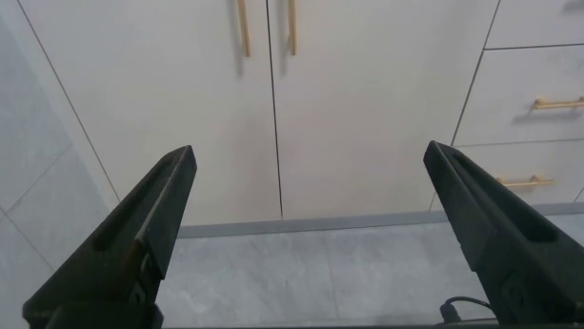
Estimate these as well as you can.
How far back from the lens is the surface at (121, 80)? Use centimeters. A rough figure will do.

59

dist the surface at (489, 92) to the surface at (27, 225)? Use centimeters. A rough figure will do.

95

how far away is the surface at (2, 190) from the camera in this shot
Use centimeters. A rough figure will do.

48

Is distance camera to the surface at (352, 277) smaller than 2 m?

Yes.

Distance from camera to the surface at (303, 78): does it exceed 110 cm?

No.

